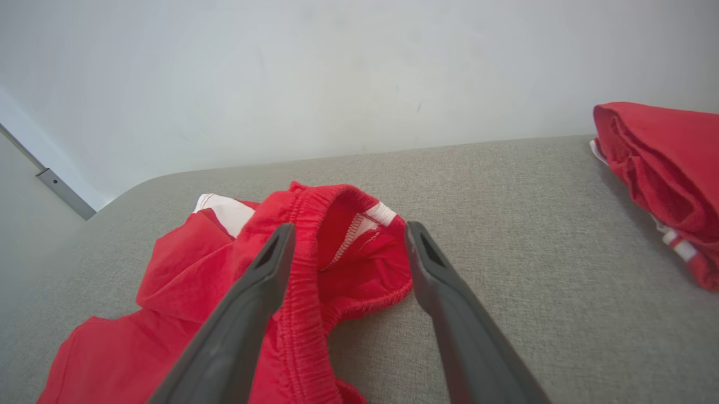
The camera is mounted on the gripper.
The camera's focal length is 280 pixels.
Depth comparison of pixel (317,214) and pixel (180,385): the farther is pixel (317,214).
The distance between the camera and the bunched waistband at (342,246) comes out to eighteen centimetres.
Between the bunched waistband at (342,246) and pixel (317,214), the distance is six centimetres.
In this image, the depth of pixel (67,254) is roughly thirty-three centimetres.
